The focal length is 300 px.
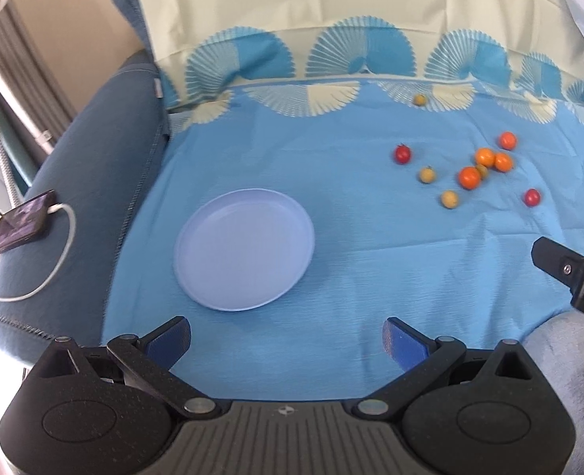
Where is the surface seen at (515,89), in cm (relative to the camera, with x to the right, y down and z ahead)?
(58.8, -39.7, 53.4)

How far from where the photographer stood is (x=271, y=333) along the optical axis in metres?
0.332

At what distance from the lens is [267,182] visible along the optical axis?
46.6 cm

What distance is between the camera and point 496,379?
0.060 metres

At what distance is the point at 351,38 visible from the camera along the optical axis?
20.93 inches

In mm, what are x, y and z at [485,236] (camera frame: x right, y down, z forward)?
(276, -3, 356)

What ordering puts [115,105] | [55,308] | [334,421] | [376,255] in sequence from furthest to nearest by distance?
[115,105] > [376,255] > [55,308] > [334,421]

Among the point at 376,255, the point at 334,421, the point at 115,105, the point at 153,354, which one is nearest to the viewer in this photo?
the point at 334,421

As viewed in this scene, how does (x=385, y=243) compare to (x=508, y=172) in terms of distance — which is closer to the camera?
(x=385, y=243)

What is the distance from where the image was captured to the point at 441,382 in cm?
7.1

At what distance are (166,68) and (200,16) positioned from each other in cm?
14.0

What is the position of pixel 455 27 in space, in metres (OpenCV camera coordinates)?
(0.384, -0.500, 0.483)

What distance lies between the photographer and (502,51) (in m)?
0.476

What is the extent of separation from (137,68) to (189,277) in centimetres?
53.9

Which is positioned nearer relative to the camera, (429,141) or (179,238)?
(179,238)

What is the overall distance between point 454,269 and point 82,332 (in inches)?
18.61

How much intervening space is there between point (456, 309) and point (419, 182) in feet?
0.687

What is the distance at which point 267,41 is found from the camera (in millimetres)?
526

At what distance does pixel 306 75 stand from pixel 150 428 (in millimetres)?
685

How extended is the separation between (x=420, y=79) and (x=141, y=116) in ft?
2.041

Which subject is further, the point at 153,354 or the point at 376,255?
the point at 376,255

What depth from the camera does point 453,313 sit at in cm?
31.1

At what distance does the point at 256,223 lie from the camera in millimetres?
414
